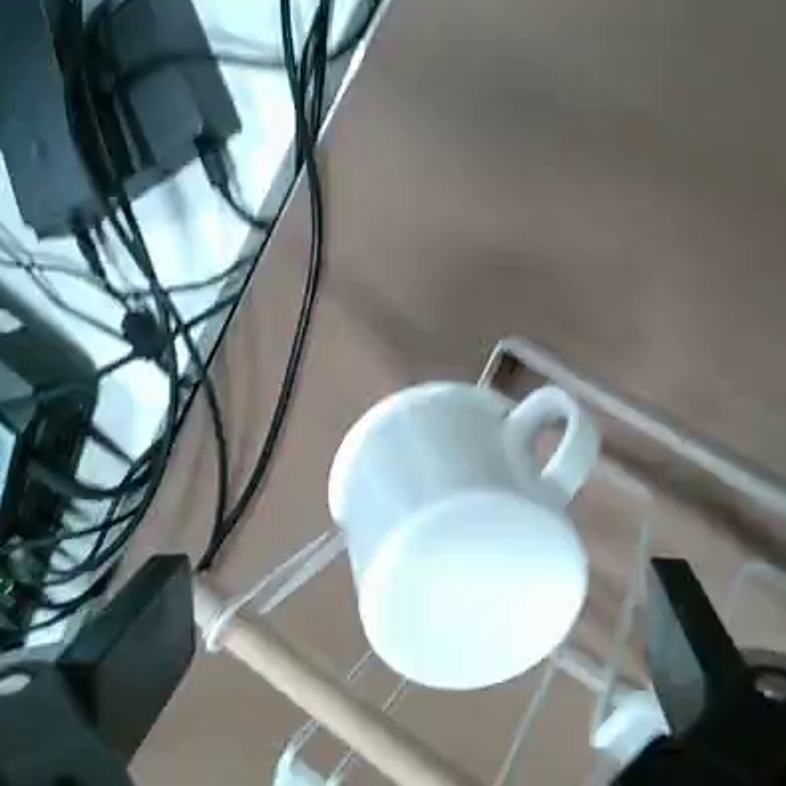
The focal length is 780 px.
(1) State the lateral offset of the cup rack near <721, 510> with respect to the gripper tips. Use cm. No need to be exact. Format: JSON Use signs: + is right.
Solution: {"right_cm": 12}
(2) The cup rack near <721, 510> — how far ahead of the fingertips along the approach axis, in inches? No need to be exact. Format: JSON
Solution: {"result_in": 7}
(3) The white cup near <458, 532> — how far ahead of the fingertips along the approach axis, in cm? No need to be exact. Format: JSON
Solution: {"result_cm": 5}
